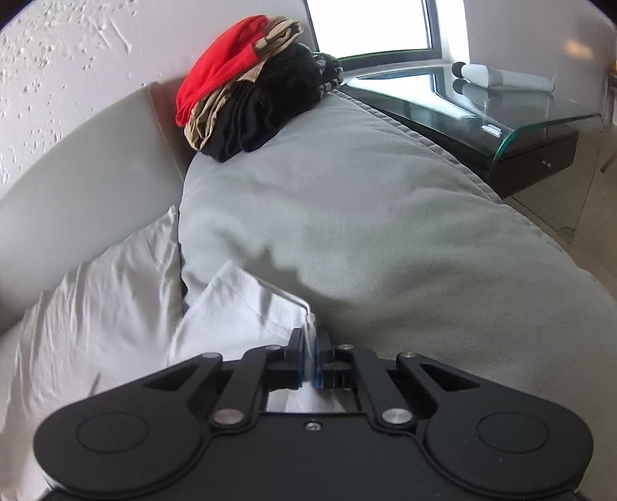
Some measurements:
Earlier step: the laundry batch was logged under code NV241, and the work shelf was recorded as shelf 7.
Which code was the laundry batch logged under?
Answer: The laundry batch was logged under code NV241.
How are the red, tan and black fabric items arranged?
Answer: Piled in a stack
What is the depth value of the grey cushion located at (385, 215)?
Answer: 18.1 cm
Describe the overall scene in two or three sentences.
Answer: A black gripper is pinching white fabric in front of a large grey cushion on a grey seat. A pile of red, tan and black fabric rests on top of the cushion. Behind it, a glass-topped table holds a white object with a dark end, near a bright window.
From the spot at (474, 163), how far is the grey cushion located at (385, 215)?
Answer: 28.4 cm
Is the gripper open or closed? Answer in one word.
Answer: Closed
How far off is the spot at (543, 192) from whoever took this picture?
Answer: 68.8 cm
